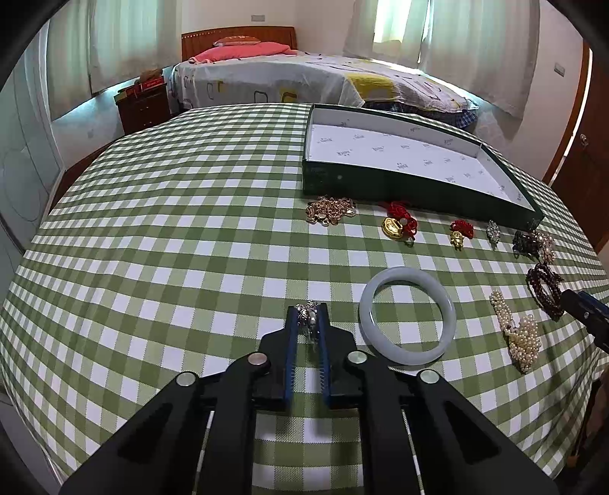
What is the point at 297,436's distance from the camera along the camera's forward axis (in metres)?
0.093

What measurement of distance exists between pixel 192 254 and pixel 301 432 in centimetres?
14.2

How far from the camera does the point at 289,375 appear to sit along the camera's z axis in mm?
74

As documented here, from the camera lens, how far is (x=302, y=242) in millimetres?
176

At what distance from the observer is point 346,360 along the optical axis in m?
0.077

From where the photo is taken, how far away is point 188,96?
51.02 inches

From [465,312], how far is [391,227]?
0.094 m

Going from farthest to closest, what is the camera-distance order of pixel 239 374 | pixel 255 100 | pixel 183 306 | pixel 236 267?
pixel 255 100 → pixel 236 267 → pixel 183 306 → pixel 239 374

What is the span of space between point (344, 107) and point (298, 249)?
0.283 meters

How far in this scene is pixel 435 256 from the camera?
0.176 meters

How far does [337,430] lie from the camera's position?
96mm

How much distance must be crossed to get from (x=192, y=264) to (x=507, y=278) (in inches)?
11.08

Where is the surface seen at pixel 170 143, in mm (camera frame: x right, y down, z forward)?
(-223, -180, 299)

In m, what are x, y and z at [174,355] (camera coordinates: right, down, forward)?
(-0.080, 0.060, 0.114)

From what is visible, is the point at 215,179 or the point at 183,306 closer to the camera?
the point at 183,306

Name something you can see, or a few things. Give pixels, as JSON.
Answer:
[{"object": "pale bangle", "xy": [407, 316]}]

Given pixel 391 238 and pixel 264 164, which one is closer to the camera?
pixel 391 238

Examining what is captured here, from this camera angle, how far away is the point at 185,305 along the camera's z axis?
0.446 ft
